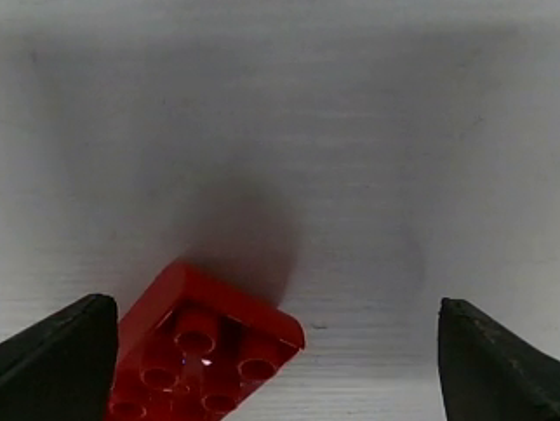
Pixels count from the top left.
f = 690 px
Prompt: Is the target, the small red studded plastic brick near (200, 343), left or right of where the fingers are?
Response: left

